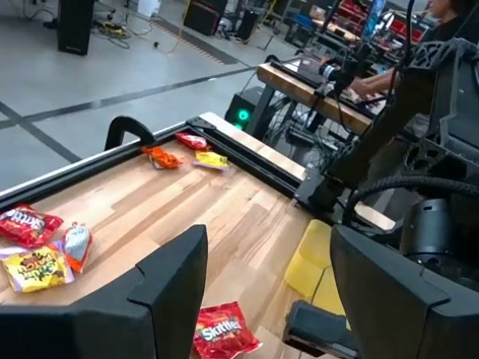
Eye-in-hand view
Is the red candy packet near <27, 226> left or right of the gripper, and by how much? Answer in centimetres. 28.7 cm to the left
